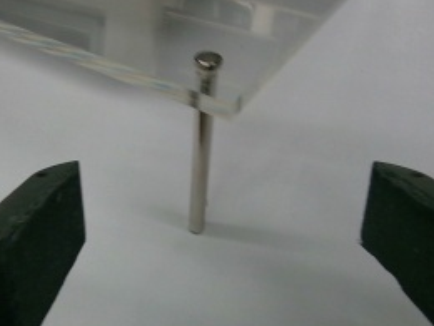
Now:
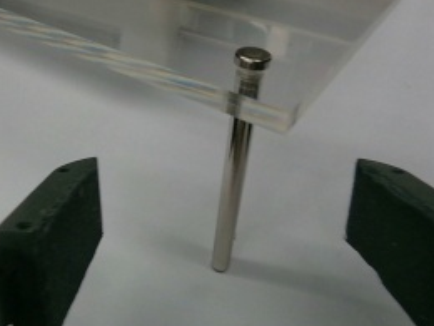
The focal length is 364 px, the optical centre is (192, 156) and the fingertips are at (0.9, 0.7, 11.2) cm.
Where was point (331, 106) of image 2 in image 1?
[294, 88]
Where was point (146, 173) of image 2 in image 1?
[130, 154]
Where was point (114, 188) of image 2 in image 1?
[102, 169]
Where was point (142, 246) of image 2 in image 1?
[127, 214]
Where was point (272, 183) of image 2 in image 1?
[241, 157]
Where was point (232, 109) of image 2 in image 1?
[194, 103]
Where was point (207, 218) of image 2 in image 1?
[184, 189]
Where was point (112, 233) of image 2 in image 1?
[96, 207]
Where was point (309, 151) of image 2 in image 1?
[274, 129]
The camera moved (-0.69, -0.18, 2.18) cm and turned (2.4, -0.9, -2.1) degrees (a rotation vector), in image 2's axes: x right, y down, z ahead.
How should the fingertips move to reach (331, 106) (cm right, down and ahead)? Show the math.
In image 1: (294, 88)
Lens distortion: small
Without the rotation = (294, 88) rotated by (-2.4, 0.9, 2.1) degrees = (302, 107)
Disparity in x = 302 − 331 = -29 px
Pixels from centre = 302 − 192 = 110 px
Depth = (focal length × move right − pixels from centre × move ahead) ÷ disparity = (364 × (-0.69) − 110 × 2.18) ÷ (-29) = (-251.16 − 239.8) ÷ (-29) = -490.96 ÷ (-29) = 16.9 cm
Right of the camera = (x − centre x) × depth ÷ focal length = (331 − 192) × 16.9 ÷ 364 = 6.5 cm
Down from the camera = (y − centre y) × depth ÷ focal length = (106 − 156) × 16.9 ÷ 364 = -2.3 cm
From the fingertips = (right, down, depth) − fingertips = (6.5, -2.3, 16.9) − (0.9, 0.7, 11.2) = (5.6, -3.0, 5.7) cm
If I closed now, would that point be between the fingertips? no
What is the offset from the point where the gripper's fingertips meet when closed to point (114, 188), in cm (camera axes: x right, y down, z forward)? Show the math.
In image 1: (102, 169)
Lens distortion: small
Without the rotation = (102, 169) rotated by (-2.4, 0.9, 2.1) degrees = (107, 181)
Disparity in x = 107 − 114 = -7 px, too small to triangulate
Depth by eye ≈ 13.9 cm
Right of the camera = (x − centre x) × depth ÷ focal length = (114 − 192) × 13.9 ÷ 364 = -3.0 cm
Down from the camera = (y − centre y) × depth ÷ focal length = (188 − 156) × 13.9 ÷ 364 = 1.2 cm
From the fingertips = (right, down, depth) − fingertips = (-3.0, 1.2, 13.9) − (0.9, 0.7, 11.2) = (-3.9, 0.5, 2.7) cm
If I closed now, would that point be between the fingertips? no
